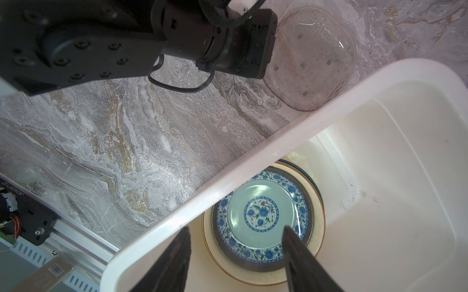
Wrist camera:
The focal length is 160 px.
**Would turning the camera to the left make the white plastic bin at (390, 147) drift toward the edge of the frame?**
yes

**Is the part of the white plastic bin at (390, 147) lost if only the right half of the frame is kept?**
no

